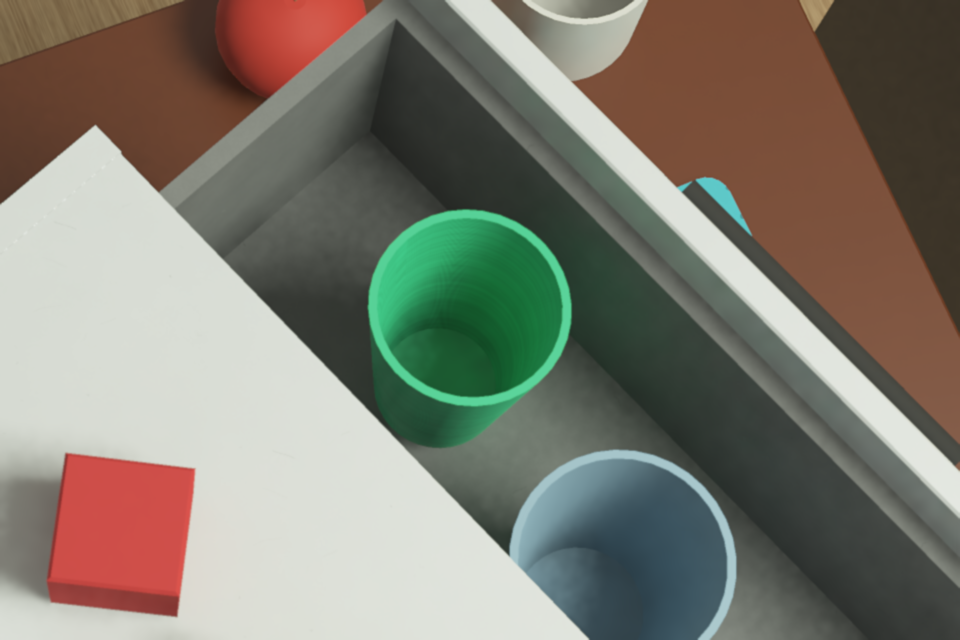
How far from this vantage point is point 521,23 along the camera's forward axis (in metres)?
1.431

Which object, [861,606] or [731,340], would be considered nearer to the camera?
[731,340]

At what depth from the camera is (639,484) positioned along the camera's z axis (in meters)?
0.982

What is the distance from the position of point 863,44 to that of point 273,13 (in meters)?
0.738

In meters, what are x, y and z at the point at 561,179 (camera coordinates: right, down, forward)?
(0.029, -0.050, 0.971)

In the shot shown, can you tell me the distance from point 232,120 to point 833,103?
33.2 centimetres

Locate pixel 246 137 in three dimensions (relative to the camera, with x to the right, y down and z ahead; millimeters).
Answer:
(-83, -65, 962)

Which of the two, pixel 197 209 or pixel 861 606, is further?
pixel 861 606

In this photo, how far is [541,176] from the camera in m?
0.980

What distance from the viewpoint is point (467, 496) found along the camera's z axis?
3.473 ft

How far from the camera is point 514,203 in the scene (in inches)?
40.27

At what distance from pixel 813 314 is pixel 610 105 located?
492 millimetres

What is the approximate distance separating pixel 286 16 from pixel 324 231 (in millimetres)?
343

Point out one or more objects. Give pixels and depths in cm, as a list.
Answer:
- cup (463,324): 106.4 cm

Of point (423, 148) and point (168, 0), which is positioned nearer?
point (423, 148)

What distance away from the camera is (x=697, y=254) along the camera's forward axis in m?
0.940

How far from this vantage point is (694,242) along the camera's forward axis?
940 millimetres

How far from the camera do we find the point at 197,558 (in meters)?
0.875
